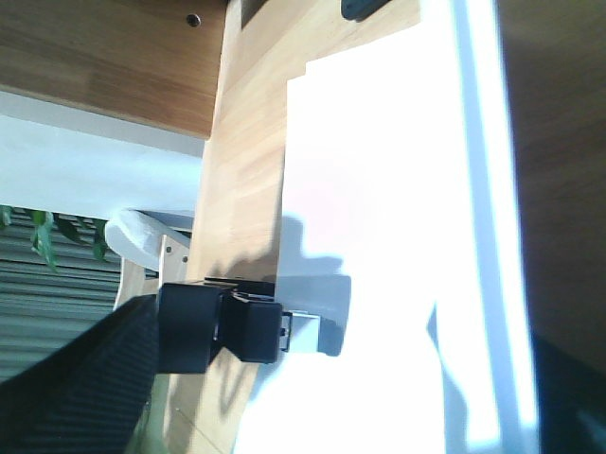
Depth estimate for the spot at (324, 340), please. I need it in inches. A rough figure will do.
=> 8 in
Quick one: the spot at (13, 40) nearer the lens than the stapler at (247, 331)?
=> no
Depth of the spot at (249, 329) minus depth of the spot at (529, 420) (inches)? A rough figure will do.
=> 3 in
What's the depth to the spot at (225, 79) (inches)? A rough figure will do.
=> 18 in
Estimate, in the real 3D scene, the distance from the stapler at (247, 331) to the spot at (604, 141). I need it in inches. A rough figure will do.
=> 5 in
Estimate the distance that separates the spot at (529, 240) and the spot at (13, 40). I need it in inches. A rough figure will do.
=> 17 in
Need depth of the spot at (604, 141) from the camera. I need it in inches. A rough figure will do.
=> 5 in
